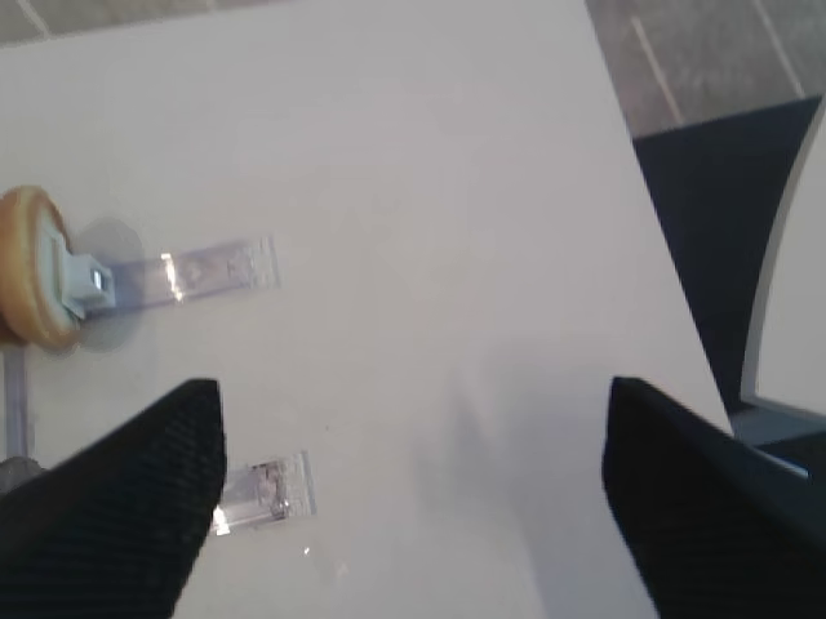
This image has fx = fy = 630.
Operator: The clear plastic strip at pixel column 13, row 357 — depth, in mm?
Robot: roughly 410 millimeters
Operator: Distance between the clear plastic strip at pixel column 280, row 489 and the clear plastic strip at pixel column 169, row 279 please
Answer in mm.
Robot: roughly 159 millimeters
